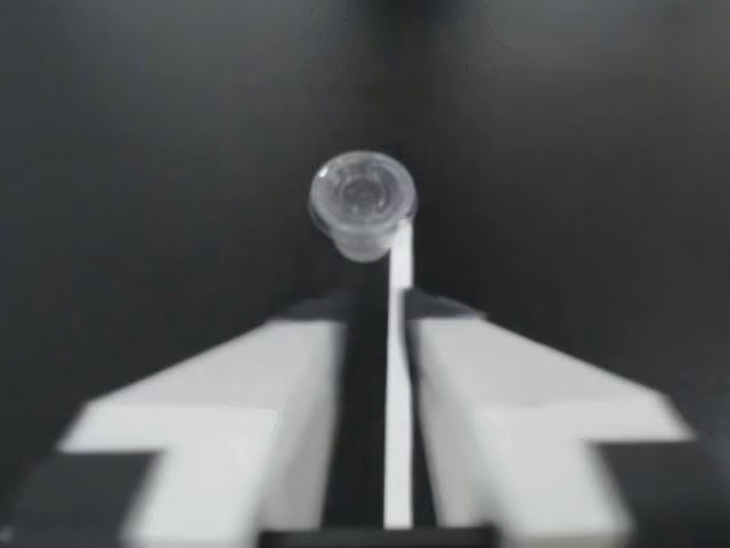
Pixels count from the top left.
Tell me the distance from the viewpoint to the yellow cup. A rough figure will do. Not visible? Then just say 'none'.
none
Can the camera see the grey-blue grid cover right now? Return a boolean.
false
